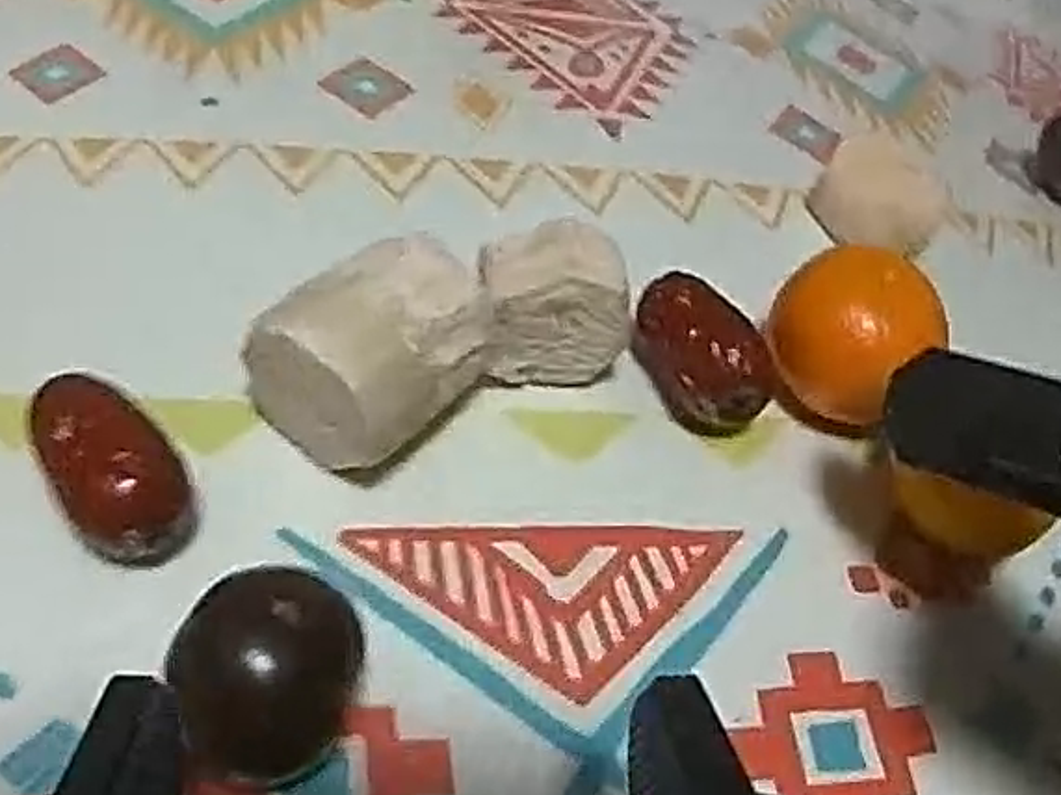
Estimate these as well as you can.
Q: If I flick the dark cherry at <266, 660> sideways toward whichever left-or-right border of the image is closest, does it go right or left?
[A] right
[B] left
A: B
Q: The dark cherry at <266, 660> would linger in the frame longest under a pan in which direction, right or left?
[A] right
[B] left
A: B
